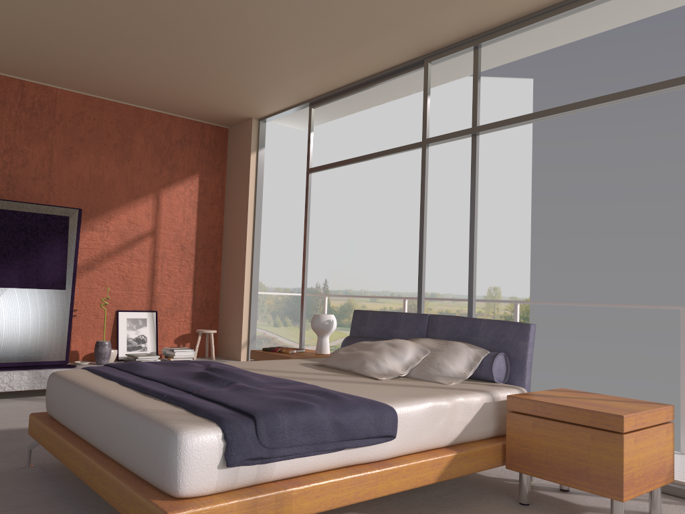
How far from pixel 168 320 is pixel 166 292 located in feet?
1.06

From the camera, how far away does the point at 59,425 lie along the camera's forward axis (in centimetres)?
321

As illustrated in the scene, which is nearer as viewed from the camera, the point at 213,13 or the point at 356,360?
the point at 356,360

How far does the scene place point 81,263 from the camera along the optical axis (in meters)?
6.35

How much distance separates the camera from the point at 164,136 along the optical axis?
6.99 meters

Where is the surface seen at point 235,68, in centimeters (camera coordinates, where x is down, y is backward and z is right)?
(-177, -557, -101)

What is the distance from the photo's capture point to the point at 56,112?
20.5 feet

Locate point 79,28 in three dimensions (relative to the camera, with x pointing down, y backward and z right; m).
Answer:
(-1.86, -4.83, -2.14)

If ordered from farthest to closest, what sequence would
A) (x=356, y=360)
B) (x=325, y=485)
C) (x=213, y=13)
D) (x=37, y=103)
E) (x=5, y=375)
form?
(x=37, y=103) → (x=5, y=375) → (x=213, y=13) → (x=356, y=360) → (x=325, y=485)

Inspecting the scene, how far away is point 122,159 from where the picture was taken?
6.66 m

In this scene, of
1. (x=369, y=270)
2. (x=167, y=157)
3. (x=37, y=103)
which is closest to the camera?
(x=37, y=103)

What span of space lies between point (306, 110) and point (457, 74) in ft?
6.34

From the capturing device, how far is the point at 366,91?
6053mm

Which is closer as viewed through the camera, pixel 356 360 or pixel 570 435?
pixel 570 435

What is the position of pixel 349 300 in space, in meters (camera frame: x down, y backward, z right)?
(1.76, -23.84, 0.28)

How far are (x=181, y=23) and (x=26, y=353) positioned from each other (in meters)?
3.34

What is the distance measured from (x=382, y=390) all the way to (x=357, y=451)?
1.89 feet

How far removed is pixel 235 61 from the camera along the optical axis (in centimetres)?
539

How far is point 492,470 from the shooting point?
147 inches

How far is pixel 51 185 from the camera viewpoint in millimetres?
6187

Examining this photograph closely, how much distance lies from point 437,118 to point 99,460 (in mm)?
23285

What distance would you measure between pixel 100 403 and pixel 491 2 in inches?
141
